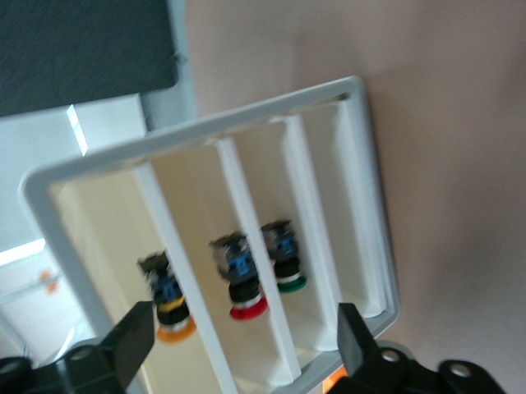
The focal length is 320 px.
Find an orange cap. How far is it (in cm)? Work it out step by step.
Pixel: (173, 325)
Edges: (151, 255), (180, 341)
Span in pixels = sqrt((180 - 151)^2 + (341 - 255)^2) = 91 px
True span: about 7.8 cm
Depth = focal length * true span / span in pixels = 320 * 7.8 / 91 = 27.4 cm
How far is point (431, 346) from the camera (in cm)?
35.9
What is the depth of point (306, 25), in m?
0.35
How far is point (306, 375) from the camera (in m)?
0.33
